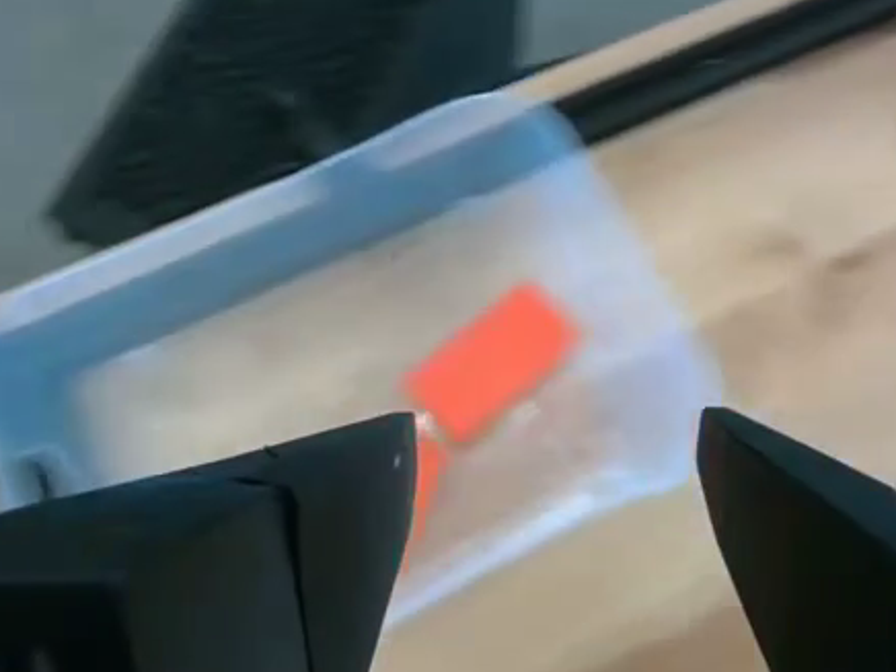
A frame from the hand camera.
From the tips of the fingers, how far forward along the approach axis is the red block near (492, 360)? Use centimeters.
12.8 cm
Whether the red block near (492, 360) is to the gripper's right.
no
